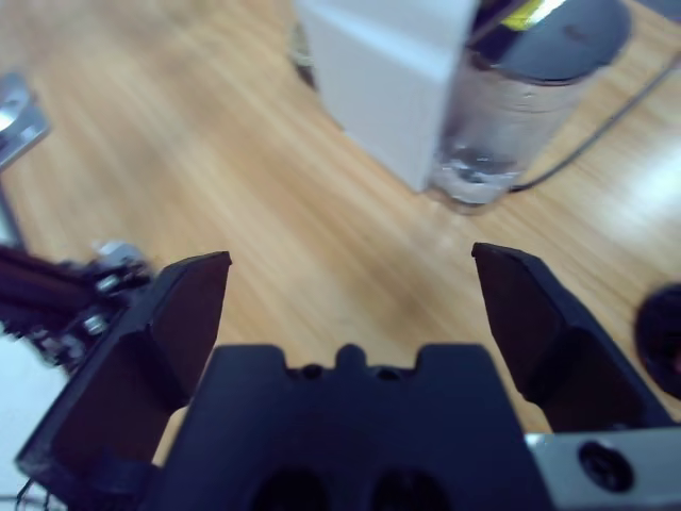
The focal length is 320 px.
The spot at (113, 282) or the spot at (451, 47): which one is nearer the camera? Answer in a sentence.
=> The spot at (451, 47) is closer to the camera.
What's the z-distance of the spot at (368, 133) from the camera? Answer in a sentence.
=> I'd say 13.3 in.
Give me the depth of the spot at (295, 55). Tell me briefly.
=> 15.5 in.
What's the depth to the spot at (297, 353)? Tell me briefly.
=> Close to 12.0 in.
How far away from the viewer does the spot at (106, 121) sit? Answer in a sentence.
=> That's 17.0 in.
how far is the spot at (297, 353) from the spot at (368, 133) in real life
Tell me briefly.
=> About 9.4 in.
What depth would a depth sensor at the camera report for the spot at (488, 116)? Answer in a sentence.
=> I'd estimate 8.3 in.
